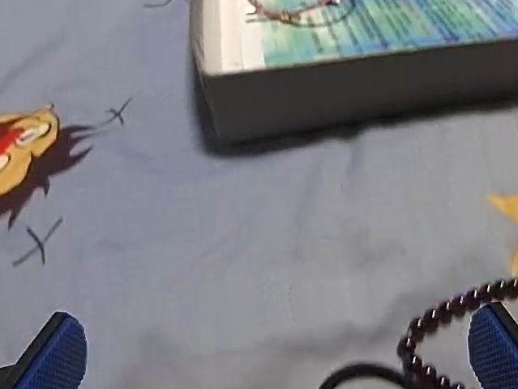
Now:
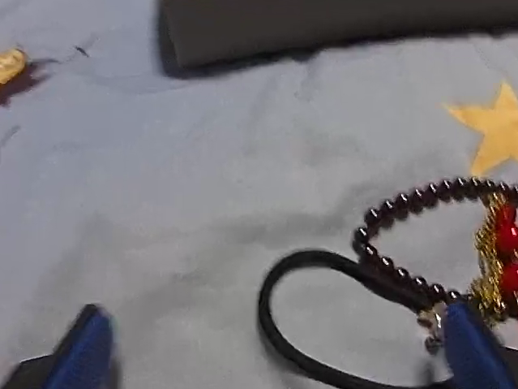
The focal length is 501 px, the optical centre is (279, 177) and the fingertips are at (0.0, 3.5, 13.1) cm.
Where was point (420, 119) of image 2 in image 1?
[464, 214]
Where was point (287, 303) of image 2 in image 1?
out of view
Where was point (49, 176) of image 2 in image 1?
[98, 280]
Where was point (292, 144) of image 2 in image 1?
[339, 248]
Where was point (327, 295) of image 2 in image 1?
out of view
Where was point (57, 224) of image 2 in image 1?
[112, 336]
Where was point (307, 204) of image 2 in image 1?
[356, 316]
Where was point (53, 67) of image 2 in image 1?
[89, 139]
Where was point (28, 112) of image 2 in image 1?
[70, 201]
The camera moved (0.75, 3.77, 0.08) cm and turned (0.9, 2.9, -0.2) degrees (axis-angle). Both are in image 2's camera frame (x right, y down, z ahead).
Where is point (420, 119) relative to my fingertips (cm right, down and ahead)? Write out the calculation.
Same point in image 1: (464, 214)
Lens distortion: small
Without the rotation = (464, 214) rotated by (-0.9, -2.9, 0.2) degrees = (436, 222)
Parallax in y = 222 - 119 = 103 px
Pixels from centre = 222 - 177 = 45 px
Depth = (focal length · move down - pixels from centre · move ahead) / parallax = (501 · 3.77 - 45 · 0.08) / 103 = (1888.77 - 3.6) / 103 = 1885.17 / 103 = 18.3 cm
Right of the camera ≈ 5.3 cm
Down from the camera ≈ -2.2 cm
Offset = (right, down, depth) - fingertips = (5.3, -2.2, 18.3) - (0.0, 3.5, 13.1) = (5.3, -5.7, 5.2) cm
Between the fingers? no
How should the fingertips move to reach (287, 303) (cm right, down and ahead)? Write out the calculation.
Same point in image 1: out of view, so can't triangulate
Estimated depth ≈ 13.4 cm
Right of the camera = (x - centre x) · depth / focal length = (287 - 279) · 13.4 / 501 = 0.2 cm
Down from the camera = (y - centre y) · depth / focal length = (303 - 177) · 13.4 / 501 = 3.4 cm
Offset = (right, down, depth) - fingertips = (0.2, 3.4, 13.4) - (0.0, 3.5, 13.1) = (0.2, -0.1, 0.3) cm
Between the fingers? yes
